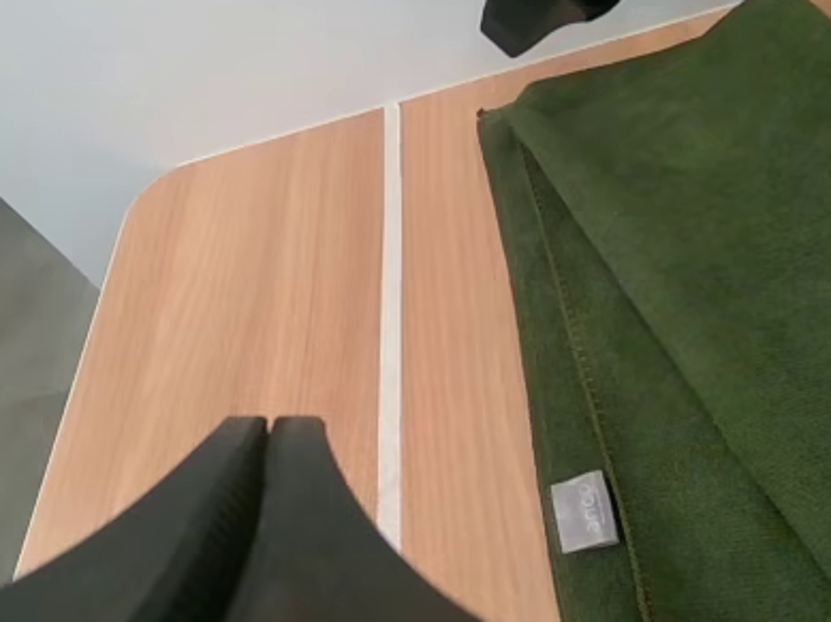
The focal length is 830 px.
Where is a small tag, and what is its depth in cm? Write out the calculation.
Location: (584, 507)
Opposite edges: (575, 476), (591, 551)
Apparent size = sqrt((591 - 575)^2 + (551 - 476)^2) = 77 px
Actual size ≈ 3.2 cm
Depth = focal length * actual size / apparent size = 830 * 3.2 / 77 = 34.5 cm
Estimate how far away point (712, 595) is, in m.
0.31
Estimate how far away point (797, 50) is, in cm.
46.5
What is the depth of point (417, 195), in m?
0.52
